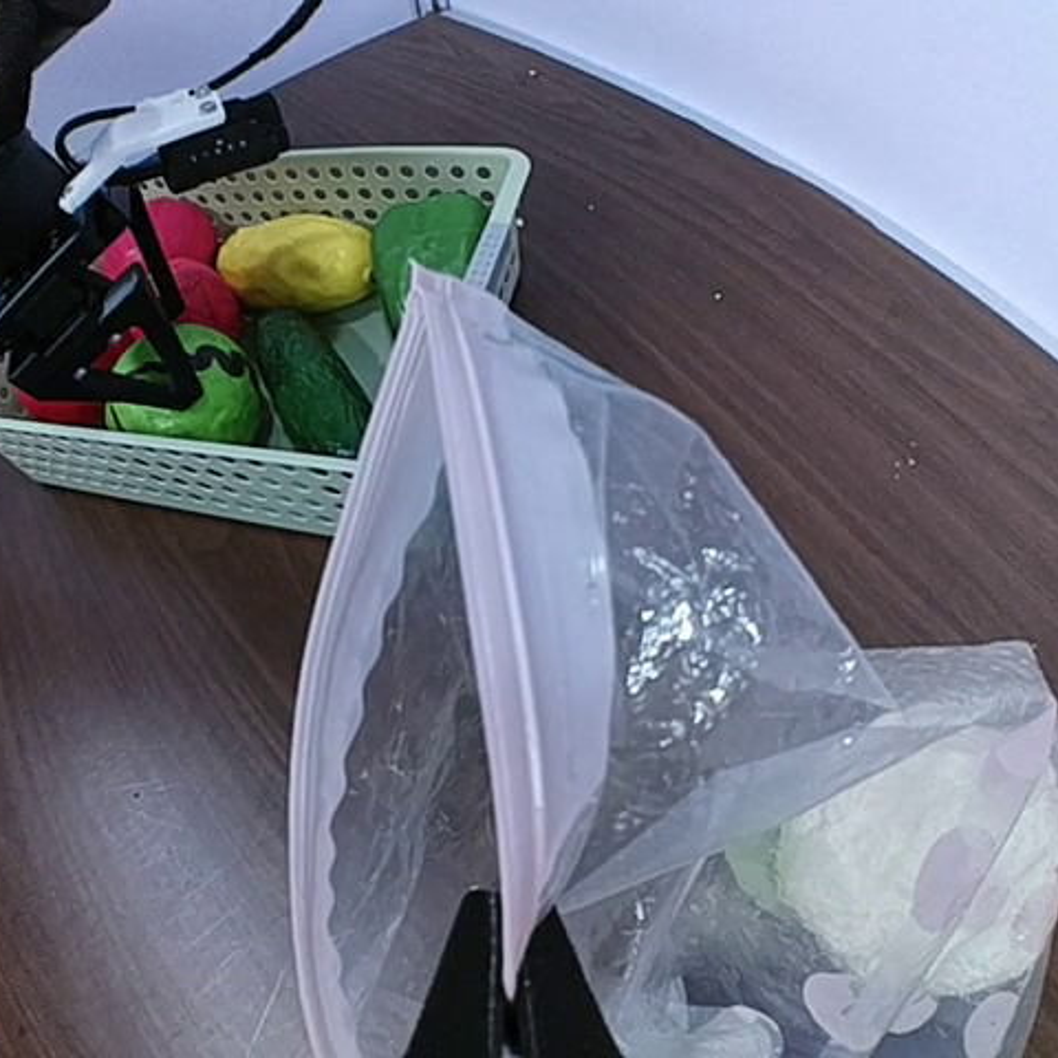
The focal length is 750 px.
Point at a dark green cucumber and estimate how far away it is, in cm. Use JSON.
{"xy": [322, 406], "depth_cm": 34.0}
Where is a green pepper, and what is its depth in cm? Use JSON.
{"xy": [435, 232], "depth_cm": 35.0}
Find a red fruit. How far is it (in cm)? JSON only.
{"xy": [184, 225], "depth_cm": 40.3}
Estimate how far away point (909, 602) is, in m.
0.30
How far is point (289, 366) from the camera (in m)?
0.35
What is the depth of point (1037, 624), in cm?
28.7
